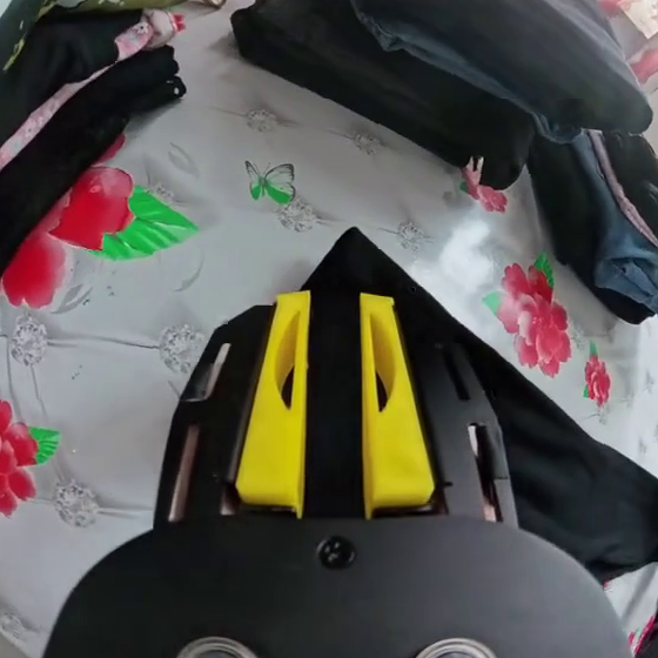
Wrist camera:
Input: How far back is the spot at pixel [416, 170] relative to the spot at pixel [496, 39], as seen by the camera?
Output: Roughly 115mm farther from the camera.
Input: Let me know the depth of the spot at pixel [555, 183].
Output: The depth is 367mm.
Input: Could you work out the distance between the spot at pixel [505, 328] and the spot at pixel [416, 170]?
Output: It comes to 188mm.
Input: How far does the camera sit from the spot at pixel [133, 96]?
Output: Somewhere near 184mm.
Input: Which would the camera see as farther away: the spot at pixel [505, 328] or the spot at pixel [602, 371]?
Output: The spot at pixel [602, 371] is the farther one.
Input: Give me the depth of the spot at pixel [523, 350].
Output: Close to 309mm.
